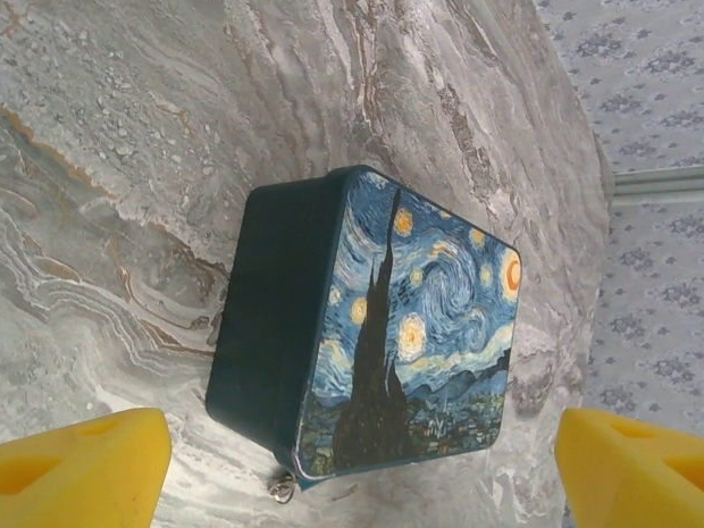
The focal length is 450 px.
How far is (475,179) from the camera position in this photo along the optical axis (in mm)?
400

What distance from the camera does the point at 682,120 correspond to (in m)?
0.610

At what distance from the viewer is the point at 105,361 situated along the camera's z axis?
0.609 feet

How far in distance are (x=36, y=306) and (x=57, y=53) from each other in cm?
9.7

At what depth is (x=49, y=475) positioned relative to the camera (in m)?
0.065

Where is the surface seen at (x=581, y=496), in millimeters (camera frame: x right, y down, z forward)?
(44, 44, 83)

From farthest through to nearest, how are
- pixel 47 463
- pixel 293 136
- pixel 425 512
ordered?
1. pixel 425 512
2. pixel 293 136
3. pixel 47 463

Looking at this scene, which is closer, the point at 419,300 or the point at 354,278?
the point at 354,278

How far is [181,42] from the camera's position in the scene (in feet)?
0.670

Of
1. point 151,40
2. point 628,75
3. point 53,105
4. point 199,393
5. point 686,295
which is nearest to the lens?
point 53,105

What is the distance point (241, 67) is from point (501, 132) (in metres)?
0.290

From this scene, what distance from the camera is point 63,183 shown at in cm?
17.3

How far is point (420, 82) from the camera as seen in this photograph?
33.7 centimetres

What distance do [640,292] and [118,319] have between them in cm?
76.8

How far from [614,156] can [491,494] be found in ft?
1.889

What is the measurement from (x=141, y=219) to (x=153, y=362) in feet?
0.210

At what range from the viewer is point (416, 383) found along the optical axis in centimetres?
21.6

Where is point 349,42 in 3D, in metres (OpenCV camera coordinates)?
(-0.002, -0.140, 0.281)

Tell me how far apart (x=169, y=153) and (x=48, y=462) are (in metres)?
0.159

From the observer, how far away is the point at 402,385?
209mm

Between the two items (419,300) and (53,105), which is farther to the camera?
(419,300)

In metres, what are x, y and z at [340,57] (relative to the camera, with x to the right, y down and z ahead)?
(-0.007, -0.128, 0.276)
